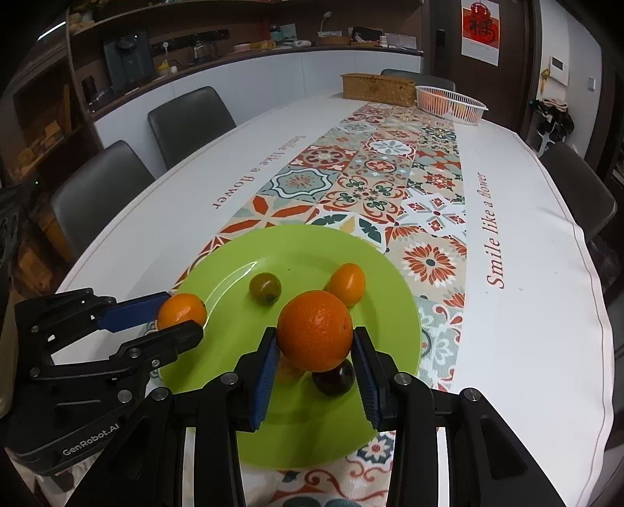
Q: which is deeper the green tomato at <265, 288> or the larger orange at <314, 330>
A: The green tomato is more distant.
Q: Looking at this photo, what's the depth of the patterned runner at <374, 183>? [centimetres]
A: Estimated at 32.7 cm.
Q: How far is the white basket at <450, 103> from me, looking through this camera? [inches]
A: The depth is 20.8 in.
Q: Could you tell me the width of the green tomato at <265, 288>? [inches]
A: Maybe 1.1 in.
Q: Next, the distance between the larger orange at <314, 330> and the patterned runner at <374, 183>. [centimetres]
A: Just about 28.3 cm.
